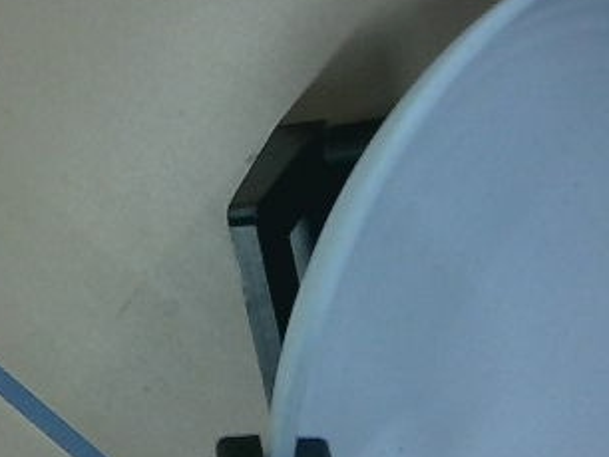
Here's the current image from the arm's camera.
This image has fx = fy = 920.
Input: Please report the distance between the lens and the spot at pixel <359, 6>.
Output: roughly 27.2 cm
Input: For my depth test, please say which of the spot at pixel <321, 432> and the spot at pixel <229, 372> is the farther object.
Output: the spot at pixel <229, 372>
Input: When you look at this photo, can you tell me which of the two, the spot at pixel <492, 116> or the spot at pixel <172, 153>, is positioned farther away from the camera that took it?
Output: the spot at pixel <172, 153>
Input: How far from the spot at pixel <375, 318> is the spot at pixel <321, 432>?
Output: roughly 2.5 cm
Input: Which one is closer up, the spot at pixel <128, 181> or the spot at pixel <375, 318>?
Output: the spot at pixel <375, 318>
